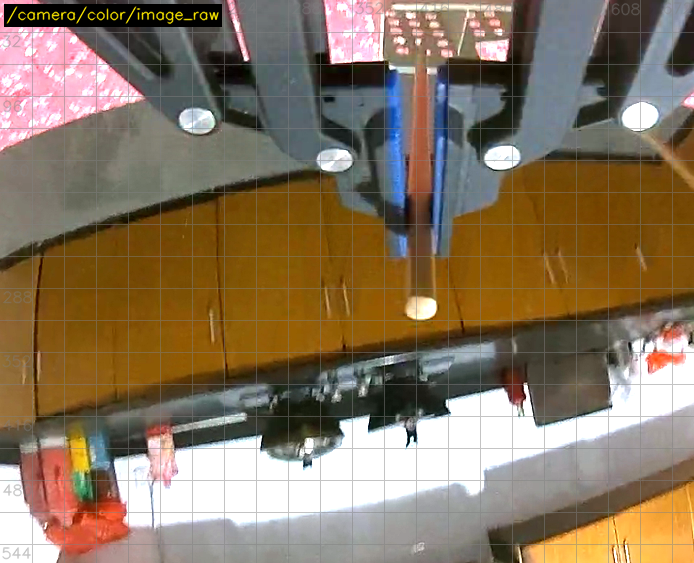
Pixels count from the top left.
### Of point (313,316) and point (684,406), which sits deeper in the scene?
point (684,406)

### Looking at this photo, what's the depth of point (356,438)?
approx. 5.8 ft

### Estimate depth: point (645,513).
approx. 4.2 ft

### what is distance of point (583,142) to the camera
approx. 5.2 ft

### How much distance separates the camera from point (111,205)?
approx. 5.0 ft

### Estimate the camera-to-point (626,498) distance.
approx. 4.7 ft

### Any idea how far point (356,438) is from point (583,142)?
approx. 5.1 ft

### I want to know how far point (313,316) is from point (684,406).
approx. 6.4 ft

